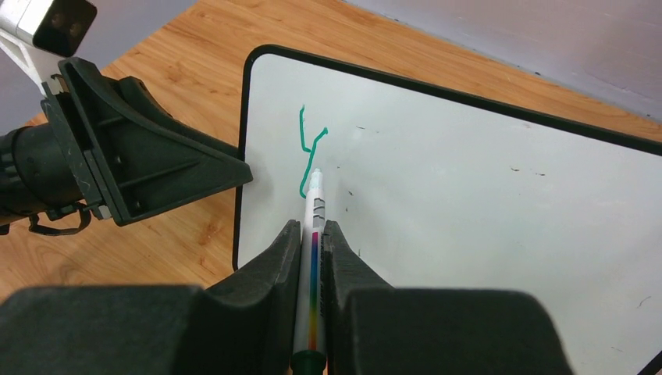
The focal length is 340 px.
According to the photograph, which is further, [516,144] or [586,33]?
[586,33]

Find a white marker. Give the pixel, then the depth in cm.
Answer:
(316,205), 16.2 cm

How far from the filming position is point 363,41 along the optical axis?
0.503m

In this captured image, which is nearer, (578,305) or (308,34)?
(578,305)

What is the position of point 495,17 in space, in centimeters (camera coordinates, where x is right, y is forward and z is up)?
(23.0, 45.7, 23.1)

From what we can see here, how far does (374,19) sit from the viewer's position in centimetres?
52.8

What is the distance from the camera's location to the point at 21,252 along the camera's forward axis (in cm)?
35.6

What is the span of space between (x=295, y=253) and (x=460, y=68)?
44.7 centimetres

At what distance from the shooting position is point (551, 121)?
0.170m

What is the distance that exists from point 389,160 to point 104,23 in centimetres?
53.8

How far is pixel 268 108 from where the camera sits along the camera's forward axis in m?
0.229

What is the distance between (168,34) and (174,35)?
12mm

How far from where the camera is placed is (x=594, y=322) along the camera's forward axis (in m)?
0.199

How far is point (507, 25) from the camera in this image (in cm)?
45.5

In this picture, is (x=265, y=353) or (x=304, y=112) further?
(x=304, y=112)

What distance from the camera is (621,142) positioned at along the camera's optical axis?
16.3 cm

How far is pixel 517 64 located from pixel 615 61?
110 millimetres

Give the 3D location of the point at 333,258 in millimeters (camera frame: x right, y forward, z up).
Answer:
(2, 98, -21)
